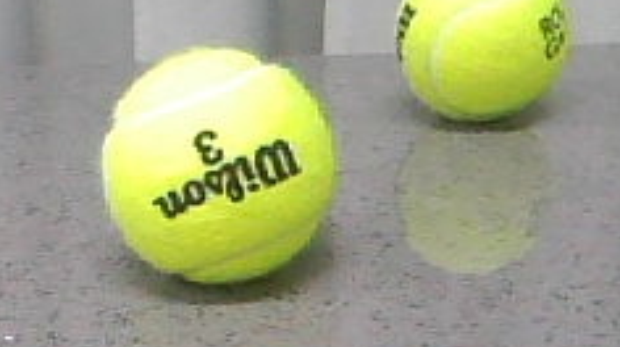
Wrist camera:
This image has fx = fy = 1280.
| the ball seen at (x=216, y=148) width (cm) | 6.7 |
| distance from camera to the ball seen at (x=216, y=148) (cm) | 35.8 |
